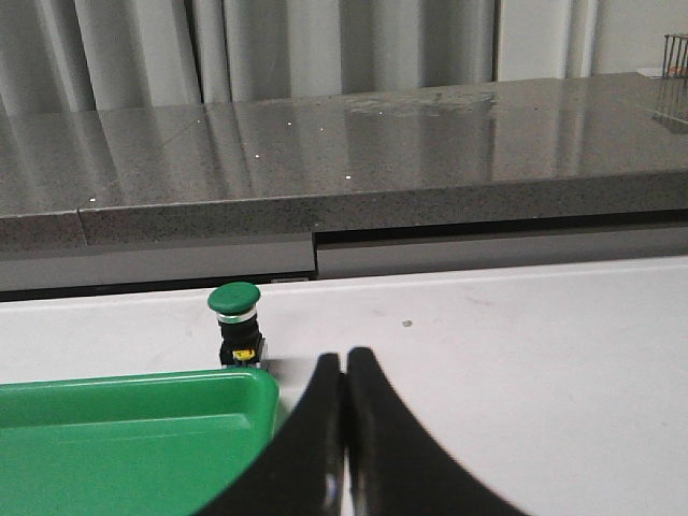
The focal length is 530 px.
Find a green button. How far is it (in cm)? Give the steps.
Position in the image: (232, 298)
Edge pixels: (209, 298), (259, 298)
Size in pixels = 259 − 209 = 50 px
Actual size ≈ 3.7 cm
Distance from the camera = focal length × actual size ÷ size in pixels = 530 × 3.7 ÷ 50 = 39.2 cm
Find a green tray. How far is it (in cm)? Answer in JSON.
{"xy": [152, 443], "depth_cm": 37.0}
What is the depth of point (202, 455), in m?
0.357
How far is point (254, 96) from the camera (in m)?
1.106
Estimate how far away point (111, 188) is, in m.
0.587
